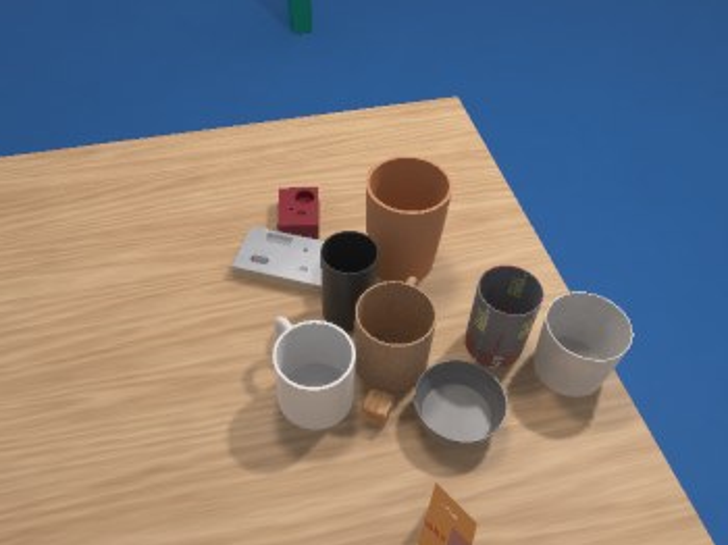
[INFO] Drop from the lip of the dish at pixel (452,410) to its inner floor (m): 0.032 m
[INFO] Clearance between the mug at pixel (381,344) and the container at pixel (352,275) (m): 0.012 m
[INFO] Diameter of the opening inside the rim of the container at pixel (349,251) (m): 0.061 m
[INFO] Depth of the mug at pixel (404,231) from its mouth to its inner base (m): 0.129 m
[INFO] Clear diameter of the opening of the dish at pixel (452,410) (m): 0.093 m
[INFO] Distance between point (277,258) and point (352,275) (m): 0.159 m
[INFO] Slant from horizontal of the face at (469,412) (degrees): 0°
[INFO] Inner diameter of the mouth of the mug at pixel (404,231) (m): 0.091 m
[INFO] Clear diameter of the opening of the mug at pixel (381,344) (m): 0.080 m
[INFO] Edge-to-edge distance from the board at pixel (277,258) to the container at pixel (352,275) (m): 0.008 m
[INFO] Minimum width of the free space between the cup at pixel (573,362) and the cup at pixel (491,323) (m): 0.008 m
